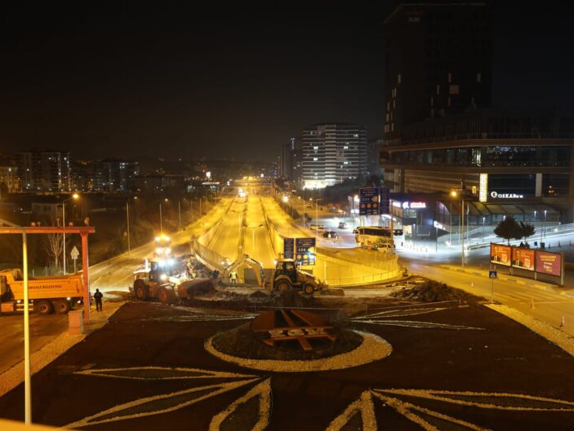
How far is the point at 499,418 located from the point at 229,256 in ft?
162

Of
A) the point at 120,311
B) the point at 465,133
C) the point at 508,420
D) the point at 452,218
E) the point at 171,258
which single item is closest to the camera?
the point at 508,420

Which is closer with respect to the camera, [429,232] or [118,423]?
[118,423]

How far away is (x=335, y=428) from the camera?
1192 centimetres

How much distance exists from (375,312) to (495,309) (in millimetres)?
5630

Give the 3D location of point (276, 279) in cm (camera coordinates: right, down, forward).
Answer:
(-61, 375, 3078)

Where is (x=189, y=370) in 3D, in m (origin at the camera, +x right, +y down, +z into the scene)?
(-2.92, 4.66, 15.85)

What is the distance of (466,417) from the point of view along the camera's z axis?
12469mm

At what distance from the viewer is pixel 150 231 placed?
75536 millimetres

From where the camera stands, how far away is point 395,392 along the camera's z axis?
14.0 meters

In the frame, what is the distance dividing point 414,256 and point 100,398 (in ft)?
122

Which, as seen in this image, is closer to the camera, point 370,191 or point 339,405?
point 339,405

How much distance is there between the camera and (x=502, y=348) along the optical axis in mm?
17888

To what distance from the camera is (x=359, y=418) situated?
12440mm

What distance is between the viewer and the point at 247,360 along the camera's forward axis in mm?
16702

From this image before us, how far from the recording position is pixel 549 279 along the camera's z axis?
32959 millimetres

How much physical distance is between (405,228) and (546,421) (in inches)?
1977

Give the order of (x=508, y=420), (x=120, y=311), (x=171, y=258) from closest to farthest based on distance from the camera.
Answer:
(x=508, y=420) < (x=120, y=311) < (x=171, y=258)

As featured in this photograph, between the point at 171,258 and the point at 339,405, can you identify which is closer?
the point at 339,405

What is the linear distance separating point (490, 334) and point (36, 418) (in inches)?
599

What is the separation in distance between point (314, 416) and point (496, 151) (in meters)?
59.2

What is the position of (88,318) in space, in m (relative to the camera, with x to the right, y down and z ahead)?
(-8.12, 4.23, 21.52)

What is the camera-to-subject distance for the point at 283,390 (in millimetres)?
14234
